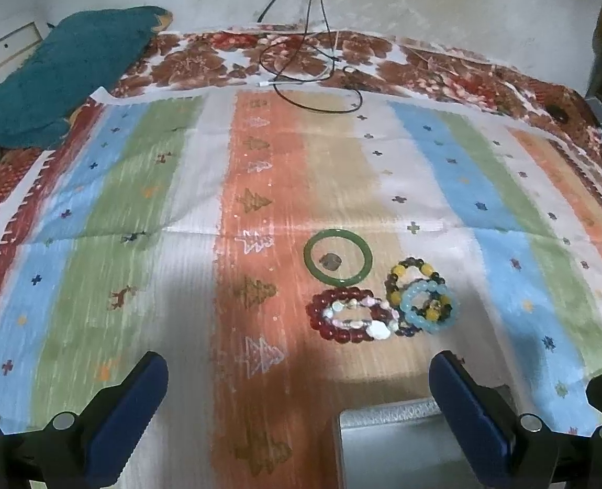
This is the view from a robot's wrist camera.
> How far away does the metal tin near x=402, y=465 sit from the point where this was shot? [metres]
About 0.200 m
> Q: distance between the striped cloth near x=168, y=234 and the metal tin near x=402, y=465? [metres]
About 0.324 m
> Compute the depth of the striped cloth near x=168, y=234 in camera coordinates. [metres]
About 0.339 m
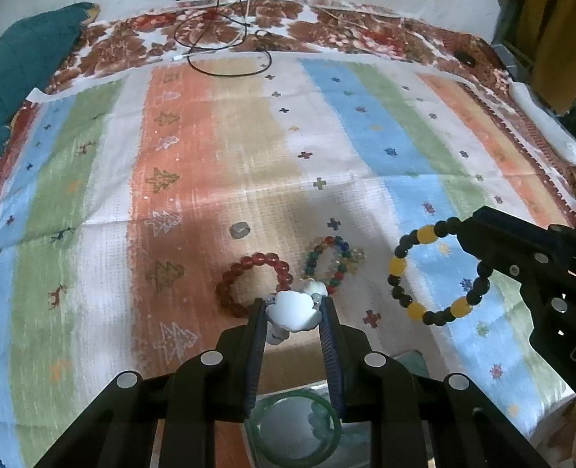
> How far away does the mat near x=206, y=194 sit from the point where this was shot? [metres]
About 0.314 m
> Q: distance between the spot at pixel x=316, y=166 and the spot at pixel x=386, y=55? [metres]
About 0.570 m
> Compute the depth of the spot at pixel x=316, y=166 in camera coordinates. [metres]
About 0.356 m
